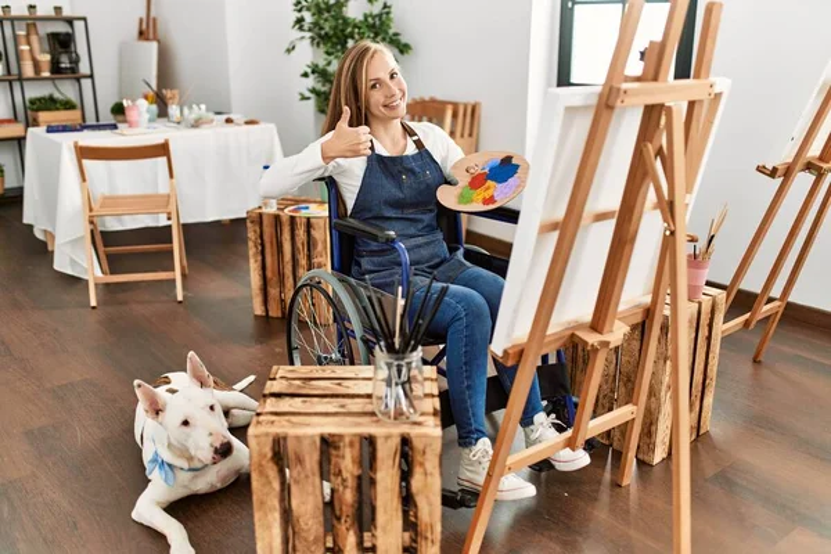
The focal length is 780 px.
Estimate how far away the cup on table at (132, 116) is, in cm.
458.6
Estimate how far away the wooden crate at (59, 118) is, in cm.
566.4
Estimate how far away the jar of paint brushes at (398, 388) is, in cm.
154.4
